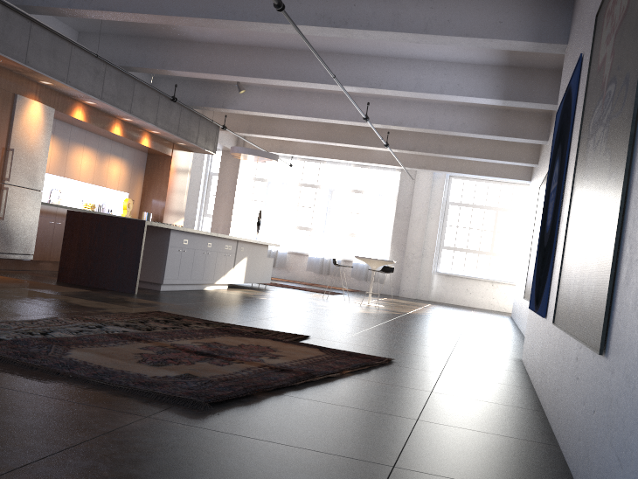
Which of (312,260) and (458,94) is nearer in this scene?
(458,94)

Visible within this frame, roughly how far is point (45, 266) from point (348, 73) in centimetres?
555

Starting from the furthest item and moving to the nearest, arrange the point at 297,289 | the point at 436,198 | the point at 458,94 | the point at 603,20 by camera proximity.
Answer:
the point at 436,198
the point at 297,289
the point at 458,94
the point at 603,20

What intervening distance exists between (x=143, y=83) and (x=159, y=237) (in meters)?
3.25

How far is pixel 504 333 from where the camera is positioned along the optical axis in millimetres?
12743

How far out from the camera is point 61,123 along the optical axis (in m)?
12.8

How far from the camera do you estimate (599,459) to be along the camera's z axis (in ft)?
9.33

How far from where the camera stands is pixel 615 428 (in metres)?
2.61

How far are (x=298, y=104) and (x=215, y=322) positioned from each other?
8.09m

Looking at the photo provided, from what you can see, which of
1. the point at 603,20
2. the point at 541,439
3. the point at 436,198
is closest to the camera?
the point at 541,439

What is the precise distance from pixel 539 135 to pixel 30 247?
8921 mm

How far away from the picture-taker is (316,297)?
15558mm

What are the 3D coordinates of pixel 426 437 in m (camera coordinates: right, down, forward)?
(0.53, 0.98, 3.82)

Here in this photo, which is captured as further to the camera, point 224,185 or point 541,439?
point 224,185

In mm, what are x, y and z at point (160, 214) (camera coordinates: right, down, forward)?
(-3262, -511, 15879)

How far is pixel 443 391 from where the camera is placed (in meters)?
5.43

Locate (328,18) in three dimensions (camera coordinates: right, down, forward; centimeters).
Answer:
(10, -256, 903)

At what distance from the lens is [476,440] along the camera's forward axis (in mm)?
3904

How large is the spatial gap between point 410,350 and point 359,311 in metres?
5.12

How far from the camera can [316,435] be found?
3509 mm

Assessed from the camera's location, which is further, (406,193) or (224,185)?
(406,193)

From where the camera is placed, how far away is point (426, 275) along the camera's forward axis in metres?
22.8

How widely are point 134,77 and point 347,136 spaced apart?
6.37 m
